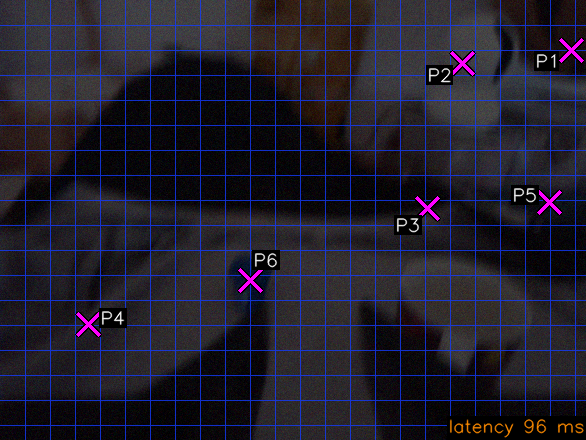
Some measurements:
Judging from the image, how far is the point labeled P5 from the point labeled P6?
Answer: The distance of the point labeled P5 from the point labeled P6 is about 384mm.
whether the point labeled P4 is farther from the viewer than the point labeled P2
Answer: No.
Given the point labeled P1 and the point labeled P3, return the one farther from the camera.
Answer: Comparing the point labeled P3 and the point labeled P1, the more distant object is the point labeled P1.
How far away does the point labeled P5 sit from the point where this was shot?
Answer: In this image, the depth of the point labeled P5 is roughly 502mm.
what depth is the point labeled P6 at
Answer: The point labeled P6 is at a depth of 343mm.
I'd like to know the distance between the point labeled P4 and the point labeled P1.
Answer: A string stretched from the point labeled P4 to the point labeled P1 would measure 631mm.
